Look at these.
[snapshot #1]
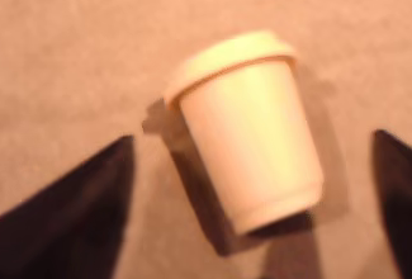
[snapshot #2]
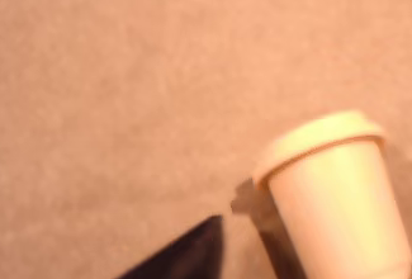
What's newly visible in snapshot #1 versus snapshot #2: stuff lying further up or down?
down

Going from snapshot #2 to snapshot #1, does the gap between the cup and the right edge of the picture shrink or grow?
grow

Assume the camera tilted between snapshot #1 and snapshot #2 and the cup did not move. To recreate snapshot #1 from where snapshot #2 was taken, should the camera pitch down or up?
down

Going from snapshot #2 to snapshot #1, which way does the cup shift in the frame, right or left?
left

